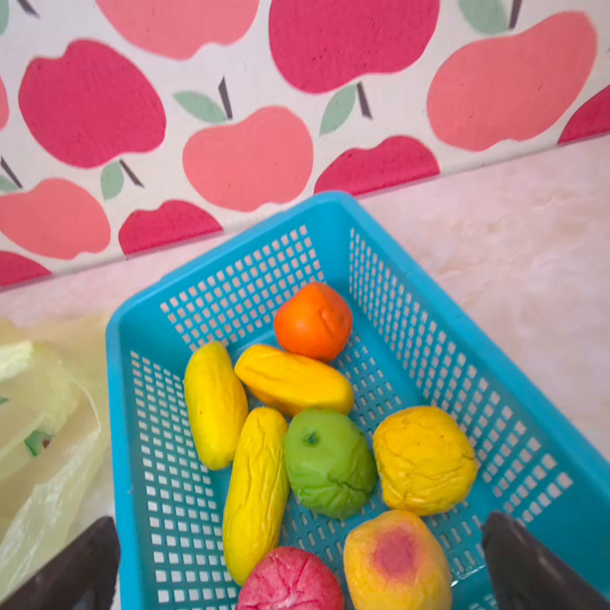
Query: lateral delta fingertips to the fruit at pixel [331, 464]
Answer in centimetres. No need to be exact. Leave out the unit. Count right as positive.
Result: 2
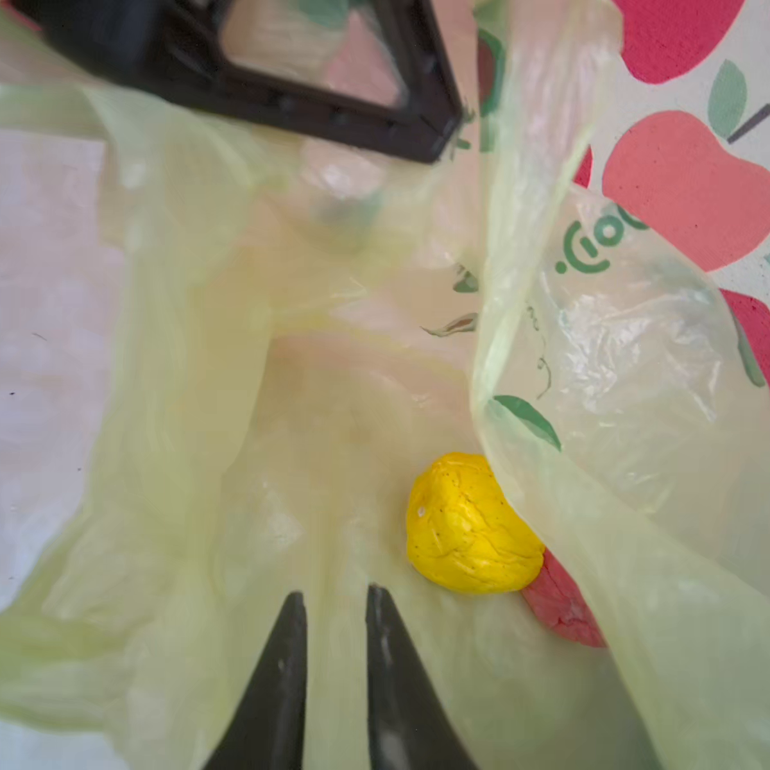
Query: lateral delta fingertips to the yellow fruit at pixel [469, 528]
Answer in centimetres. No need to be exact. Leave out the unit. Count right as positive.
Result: 7
